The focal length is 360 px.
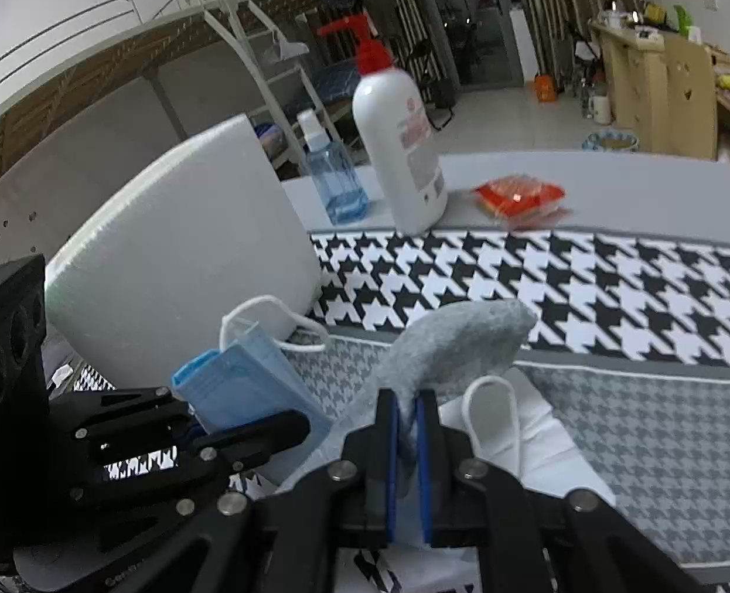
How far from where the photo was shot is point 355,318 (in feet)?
0.89

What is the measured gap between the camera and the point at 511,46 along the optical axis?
271.3cm

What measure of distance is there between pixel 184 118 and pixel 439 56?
2569mm

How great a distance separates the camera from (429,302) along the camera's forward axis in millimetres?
256

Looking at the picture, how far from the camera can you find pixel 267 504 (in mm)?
72

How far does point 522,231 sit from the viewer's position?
0.896ft

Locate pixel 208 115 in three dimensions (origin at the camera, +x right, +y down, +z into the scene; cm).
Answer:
(-131.6, -147.6, 248.3)

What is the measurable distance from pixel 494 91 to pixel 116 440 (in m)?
4.00

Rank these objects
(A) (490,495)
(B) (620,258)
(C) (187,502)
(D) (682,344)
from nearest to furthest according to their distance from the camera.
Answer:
(A) (490,495), (C) (187,502), (D) (682,344), (B) (620,258)

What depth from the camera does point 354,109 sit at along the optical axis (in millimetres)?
252

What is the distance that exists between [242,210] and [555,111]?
2939mm

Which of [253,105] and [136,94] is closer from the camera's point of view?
[136,94]

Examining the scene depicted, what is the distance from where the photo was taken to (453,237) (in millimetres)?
301

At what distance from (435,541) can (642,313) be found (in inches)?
7.87

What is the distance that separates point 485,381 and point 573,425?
6.3cm

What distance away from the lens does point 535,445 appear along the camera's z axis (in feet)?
0.47

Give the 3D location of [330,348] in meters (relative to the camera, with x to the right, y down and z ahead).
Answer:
(-0.026, 0.037, 0.259)

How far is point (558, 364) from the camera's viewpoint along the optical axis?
18.0 centimetres

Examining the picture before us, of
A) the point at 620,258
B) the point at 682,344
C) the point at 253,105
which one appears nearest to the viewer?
the point at 682,344

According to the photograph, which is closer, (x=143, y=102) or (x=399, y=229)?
(x=399, y=229)

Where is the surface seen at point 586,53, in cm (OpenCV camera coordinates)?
(162.1, -190.6, 188.8)

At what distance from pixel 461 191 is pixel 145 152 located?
8.468 ft

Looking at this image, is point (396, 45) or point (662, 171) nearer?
point (662, 171)
